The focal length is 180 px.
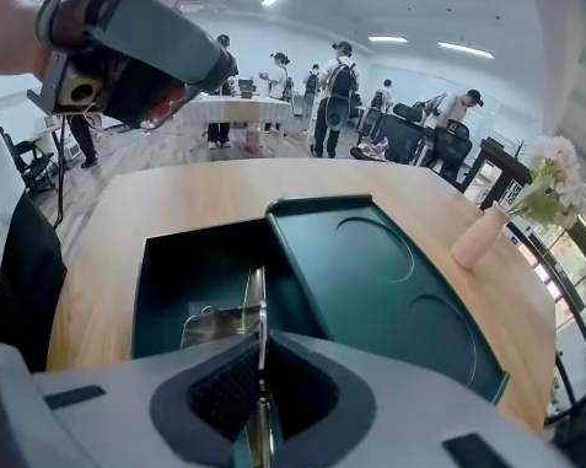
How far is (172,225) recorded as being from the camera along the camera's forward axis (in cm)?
23.4

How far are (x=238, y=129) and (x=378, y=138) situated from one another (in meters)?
2.828

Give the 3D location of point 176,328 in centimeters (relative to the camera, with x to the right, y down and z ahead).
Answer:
(-10.7, 8.8, 13.9)

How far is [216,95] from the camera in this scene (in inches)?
77.08

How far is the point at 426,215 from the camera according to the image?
16.32 inches

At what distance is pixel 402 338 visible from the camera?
110 mm

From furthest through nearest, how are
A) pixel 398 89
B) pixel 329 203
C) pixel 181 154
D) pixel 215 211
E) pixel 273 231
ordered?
pixel 398 89
pixel 181 154
pixel 215 211
pixel 329 203
pixel 273 231

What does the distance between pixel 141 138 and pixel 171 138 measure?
754mm

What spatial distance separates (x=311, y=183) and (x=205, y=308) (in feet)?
1.070

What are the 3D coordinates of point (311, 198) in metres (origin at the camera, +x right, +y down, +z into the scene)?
(0.019, -0.037, 0.191)

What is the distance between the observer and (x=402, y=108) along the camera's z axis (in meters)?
1.780

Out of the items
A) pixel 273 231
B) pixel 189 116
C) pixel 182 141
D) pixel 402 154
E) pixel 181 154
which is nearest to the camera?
pixel 273 231

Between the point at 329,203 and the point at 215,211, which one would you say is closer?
the point at 329,203

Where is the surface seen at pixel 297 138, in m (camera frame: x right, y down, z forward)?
(0.132, -1.963, 3.607)

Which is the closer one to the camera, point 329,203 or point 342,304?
point 342,304

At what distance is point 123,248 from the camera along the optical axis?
185 millimetres

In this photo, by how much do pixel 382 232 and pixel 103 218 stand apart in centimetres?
40.3

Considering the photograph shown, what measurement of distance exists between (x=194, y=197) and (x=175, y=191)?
0.048 m

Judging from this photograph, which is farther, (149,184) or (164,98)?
(149,184)

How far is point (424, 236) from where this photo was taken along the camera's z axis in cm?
34.0

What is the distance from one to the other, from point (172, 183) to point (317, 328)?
359 mm

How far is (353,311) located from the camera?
0.120 metres

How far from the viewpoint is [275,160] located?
1.531 feet
